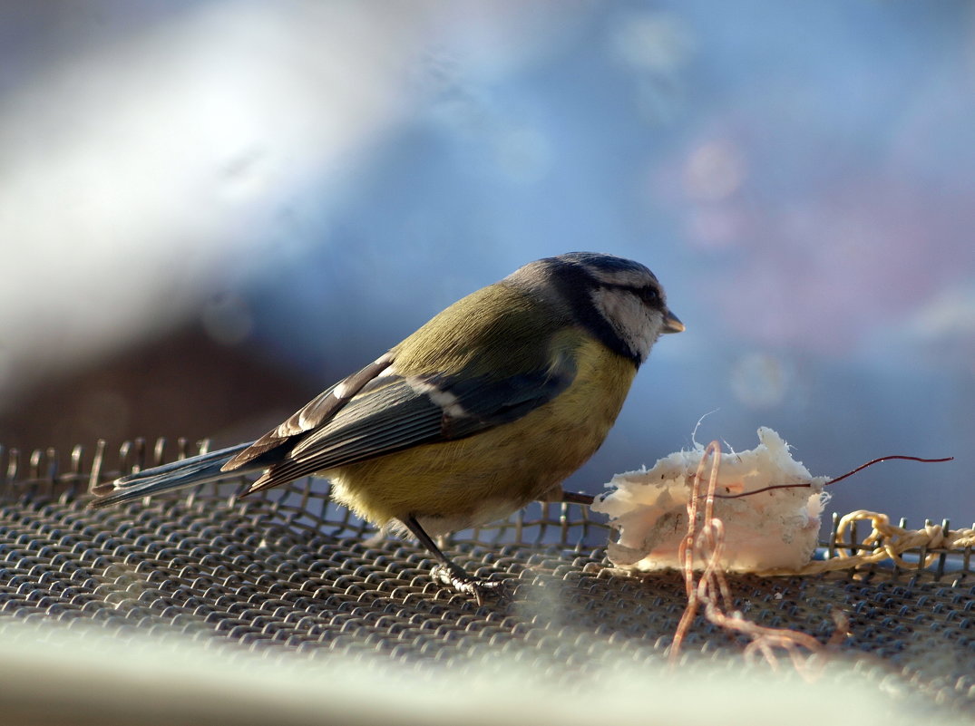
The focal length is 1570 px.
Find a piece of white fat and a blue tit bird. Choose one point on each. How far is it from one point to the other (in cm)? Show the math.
Piece of white fat: pixel (741, 517), depth: about 27.1 cm
Blue tit bird: pixel (463, 409), depth: about 28.4 cm
Offset across the image: about 5.2 cm
Depth offset = 28.4 - 27.1 = 1.3 cm
Distance = sqrt(offset across the image^2 + depth offset^2) = sqrt(5.2^2 + 1.3^2) = 5.4 cm
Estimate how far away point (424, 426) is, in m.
0.283
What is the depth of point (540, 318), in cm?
30.7
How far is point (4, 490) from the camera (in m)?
0.327
